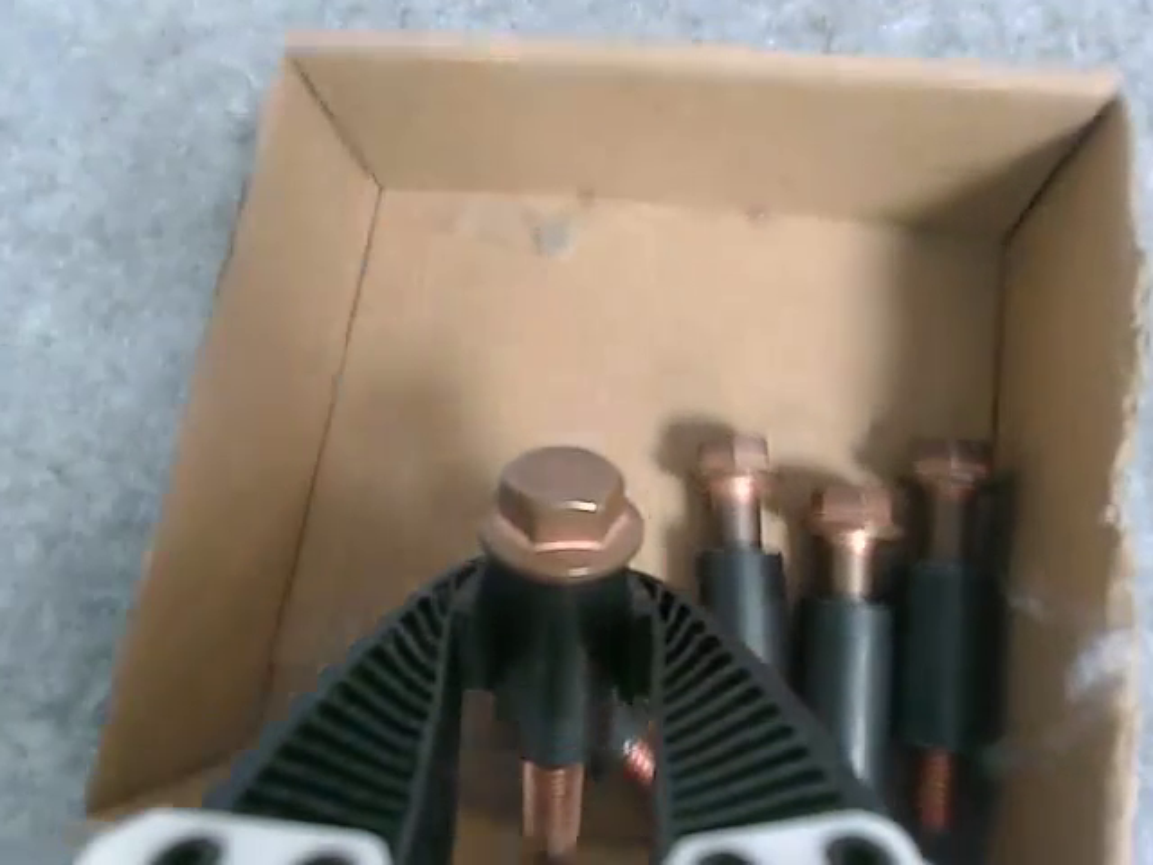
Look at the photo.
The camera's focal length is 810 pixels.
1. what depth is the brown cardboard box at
Roughly 206 millimetres.
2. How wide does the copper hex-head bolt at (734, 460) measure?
Roughly 13 millimetres.
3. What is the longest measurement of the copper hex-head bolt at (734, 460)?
Roughly 24 millimetres.
